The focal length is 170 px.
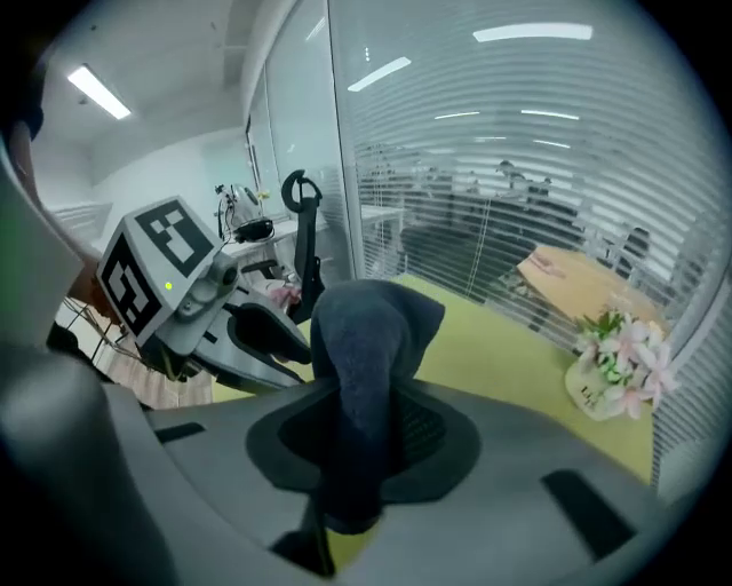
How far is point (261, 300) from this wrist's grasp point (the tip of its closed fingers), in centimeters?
12.7

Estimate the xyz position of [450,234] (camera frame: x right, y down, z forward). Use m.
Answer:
(0.220, -0.149, 0.413)

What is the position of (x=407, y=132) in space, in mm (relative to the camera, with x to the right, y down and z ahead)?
(110, -418, 353)

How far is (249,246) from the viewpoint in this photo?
0.874m

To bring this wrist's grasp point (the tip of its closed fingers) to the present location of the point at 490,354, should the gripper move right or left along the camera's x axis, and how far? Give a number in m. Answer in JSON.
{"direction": "right", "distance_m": 0.243}

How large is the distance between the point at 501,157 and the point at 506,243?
0.588ft

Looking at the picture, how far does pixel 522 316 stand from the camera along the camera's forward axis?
31.7 centimetres

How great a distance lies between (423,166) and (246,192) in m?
1.332

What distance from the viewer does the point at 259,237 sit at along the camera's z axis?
0.898 meters

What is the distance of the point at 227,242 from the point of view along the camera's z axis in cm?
97.8

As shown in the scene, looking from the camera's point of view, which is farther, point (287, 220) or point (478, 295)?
point (287, 220)

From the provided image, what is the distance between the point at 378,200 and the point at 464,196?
30.4 centimetres

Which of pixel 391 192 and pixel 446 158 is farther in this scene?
pixel 391 192

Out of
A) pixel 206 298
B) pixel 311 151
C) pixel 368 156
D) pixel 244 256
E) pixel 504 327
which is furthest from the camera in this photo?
pixel 244 256

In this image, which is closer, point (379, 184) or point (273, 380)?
point (273, 380)

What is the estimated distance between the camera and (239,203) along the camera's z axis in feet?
3.331

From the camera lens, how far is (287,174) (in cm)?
101.0

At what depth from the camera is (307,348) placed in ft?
0.585

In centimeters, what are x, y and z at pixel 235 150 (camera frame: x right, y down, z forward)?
(-206.7, -221.8, 187.2)

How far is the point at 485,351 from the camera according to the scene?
282 mm

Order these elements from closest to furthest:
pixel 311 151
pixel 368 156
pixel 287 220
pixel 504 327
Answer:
pixel 504 327 → pixel 368 156 → pixel 311 151 → pixel 287 220

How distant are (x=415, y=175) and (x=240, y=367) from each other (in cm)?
53.1

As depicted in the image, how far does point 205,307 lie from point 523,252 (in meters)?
0.498

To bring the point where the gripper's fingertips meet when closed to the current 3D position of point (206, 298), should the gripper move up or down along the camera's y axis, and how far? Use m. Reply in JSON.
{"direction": "up", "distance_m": 0.048}

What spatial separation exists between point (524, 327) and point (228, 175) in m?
3.594

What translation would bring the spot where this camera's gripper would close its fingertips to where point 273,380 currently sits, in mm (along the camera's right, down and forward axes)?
(-63, 15, 7)

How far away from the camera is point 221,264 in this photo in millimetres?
113
